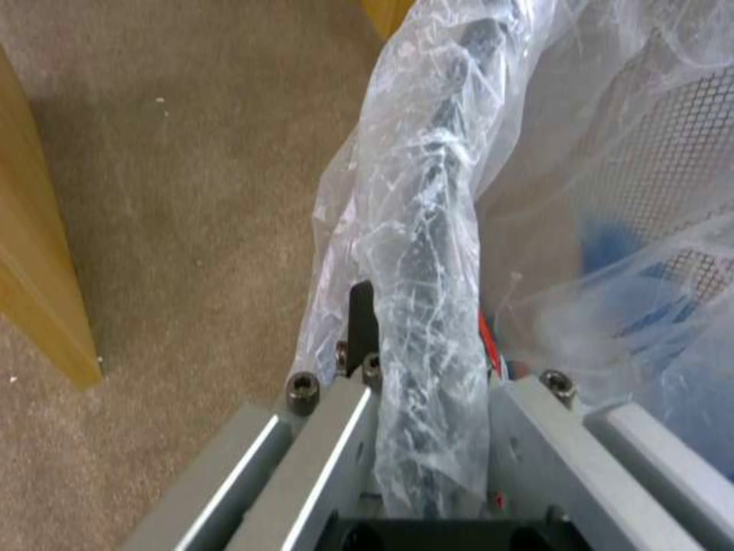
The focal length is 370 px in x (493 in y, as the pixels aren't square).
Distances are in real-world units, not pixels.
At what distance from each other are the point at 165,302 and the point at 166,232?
8.6 centimetres

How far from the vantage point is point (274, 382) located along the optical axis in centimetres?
48.8

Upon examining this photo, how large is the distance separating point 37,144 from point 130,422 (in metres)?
0.336

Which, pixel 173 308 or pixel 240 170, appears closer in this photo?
pixel 173 308

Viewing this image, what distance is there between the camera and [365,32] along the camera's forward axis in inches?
32.65

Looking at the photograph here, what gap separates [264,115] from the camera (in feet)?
2.179

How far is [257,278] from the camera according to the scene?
0.539m

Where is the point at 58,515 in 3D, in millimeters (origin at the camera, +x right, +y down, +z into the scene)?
(-318, 184, 385)

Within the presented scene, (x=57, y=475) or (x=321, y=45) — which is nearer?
(x=57, y=475)

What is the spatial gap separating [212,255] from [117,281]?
0.395 ft

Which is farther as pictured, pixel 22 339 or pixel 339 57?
pixel 339 57

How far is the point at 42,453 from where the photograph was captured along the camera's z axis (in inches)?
15.86

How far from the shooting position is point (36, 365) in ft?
1.424

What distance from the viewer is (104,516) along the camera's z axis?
39.2 centimetres

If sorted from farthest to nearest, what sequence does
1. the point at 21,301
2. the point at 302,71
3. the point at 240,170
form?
the point at 302,71
the point at 240,170
the point at 21,301

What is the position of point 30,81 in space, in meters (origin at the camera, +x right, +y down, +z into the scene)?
(-0.523, -0.230, 0.583)

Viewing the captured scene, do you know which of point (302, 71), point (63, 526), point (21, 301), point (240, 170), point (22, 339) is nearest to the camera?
point (21, 301)

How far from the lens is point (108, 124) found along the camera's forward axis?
1.916 feet

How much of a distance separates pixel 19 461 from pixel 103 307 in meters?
0.147

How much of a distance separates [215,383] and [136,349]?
103mm

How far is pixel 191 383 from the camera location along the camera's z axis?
46.5 cm

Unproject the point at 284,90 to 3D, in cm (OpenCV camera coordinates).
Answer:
(-15.1, -26.1, 69.9)

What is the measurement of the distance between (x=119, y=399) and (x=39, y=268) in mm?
147
